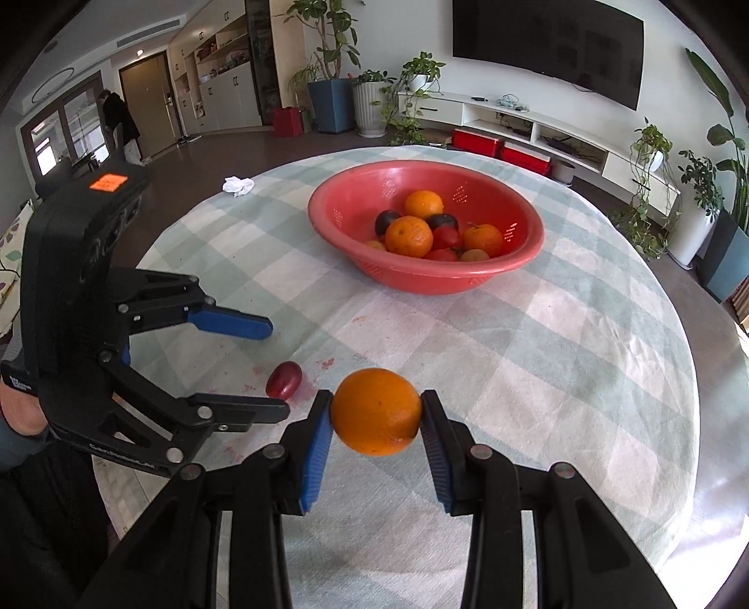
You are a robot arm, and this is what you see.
How broad is the orange?
(A) 2.5in
(B) 1.4in
Answer:
(B)
Find the depth of the orange.
(A) 6.7in
(B) 4.0in
(C) 2.4in
Answer:
(B)
